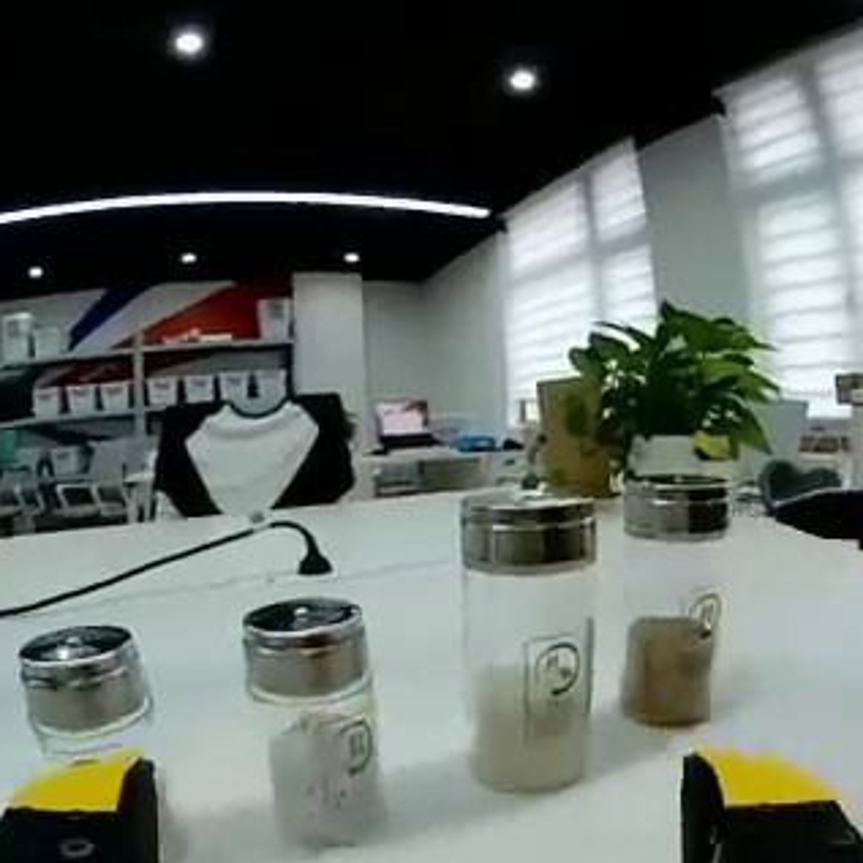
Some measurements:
If this were one lens of a stereo pair, which would show the larger disparity between left and right images: the small shaker bottle @ (524, 543) or the potted plant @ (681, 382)? Answer in JSON.
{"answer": "the small shaker bottle"}

If a visual-servo error is the potted plant's pixel position minus the small shaker bottle @ (524, 543)'s, does the x part of that error point left or right? Answer in JSON.
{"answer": "right"}

Which way, right or left, is the wrong direction to pan the camera to centre the seasoning bottle @ (673, 515)? Answer in JSON.
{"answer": "left"}

Moving the seasoning bottle @ (673, 515) only sideways to close the gap with the small shaker bottle @ (524, 543), does it go right or left? Answer in JSON.
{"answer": "left"}

If this photo were turned upside down, which would then appear higher in it: the small shaker bottle @ (524, 543) or the potted plant? Answer in JSON.
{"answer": "the small shaker bottle"}

